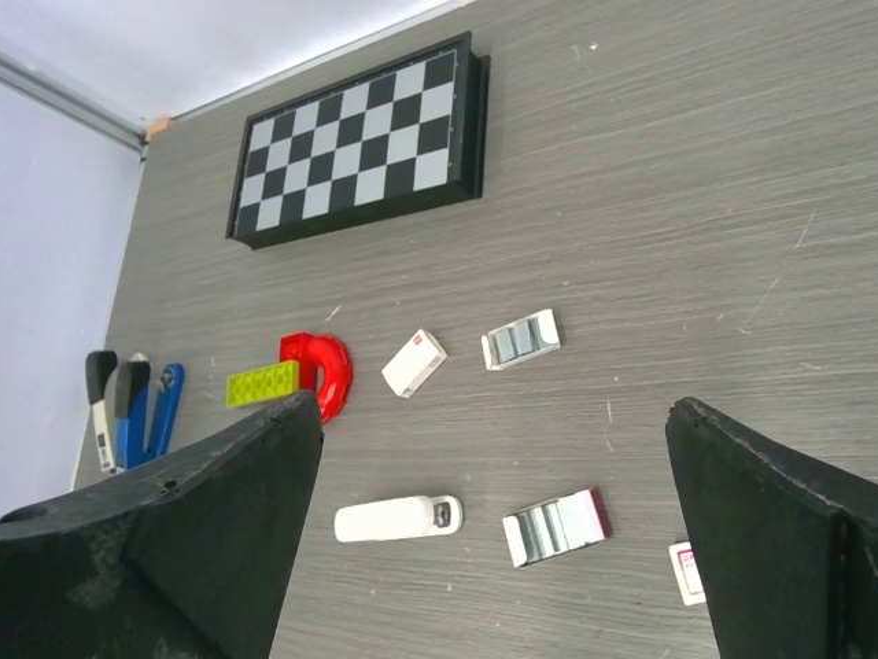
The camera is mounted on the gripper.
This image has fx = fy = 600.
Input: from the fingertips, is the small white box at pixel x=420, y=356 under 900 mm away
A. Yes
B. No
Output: A
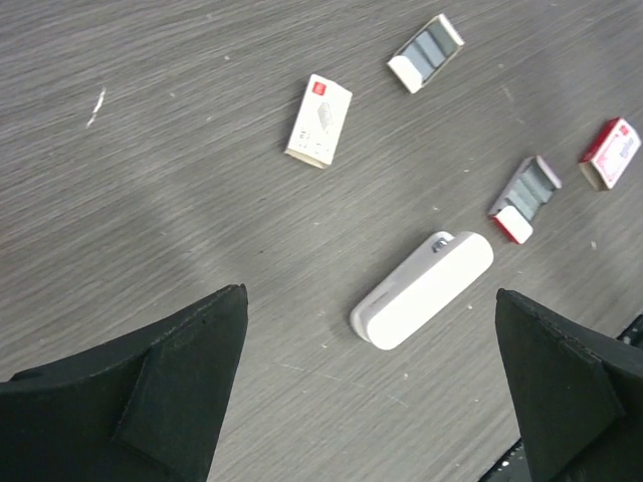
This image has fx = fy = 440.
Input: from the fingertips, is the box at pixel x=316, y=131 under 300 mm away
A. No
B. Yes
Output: B
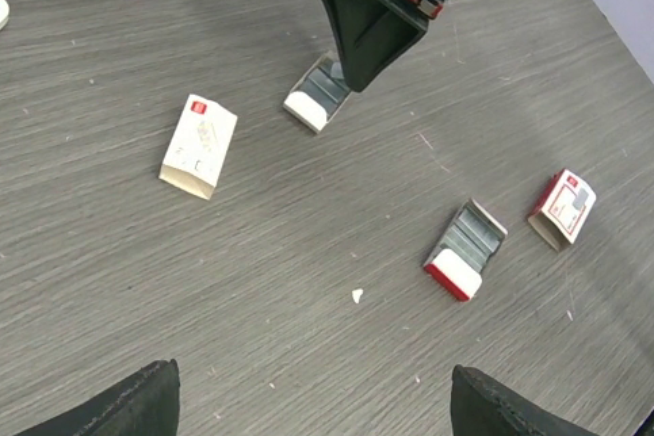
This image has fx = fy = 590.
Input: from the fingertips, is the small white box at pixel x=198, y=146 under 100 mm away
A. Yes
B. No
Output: B
